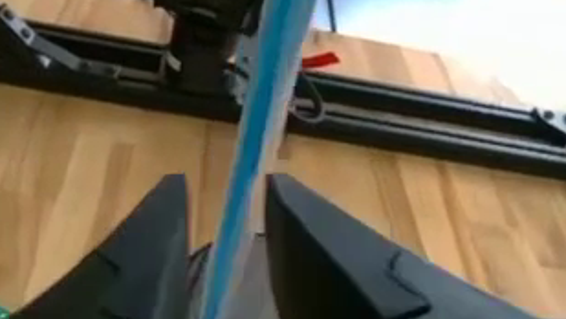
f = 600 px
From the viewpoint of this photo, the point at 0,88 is 45.6cm away.
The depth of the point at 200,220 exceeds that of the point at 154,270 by 34.8cm.
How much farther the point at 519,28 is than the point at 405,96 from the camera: 220.9cm.
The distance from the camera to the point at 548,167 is 55.6cm.
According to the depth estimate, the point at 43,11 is 54.2cm from the camera.
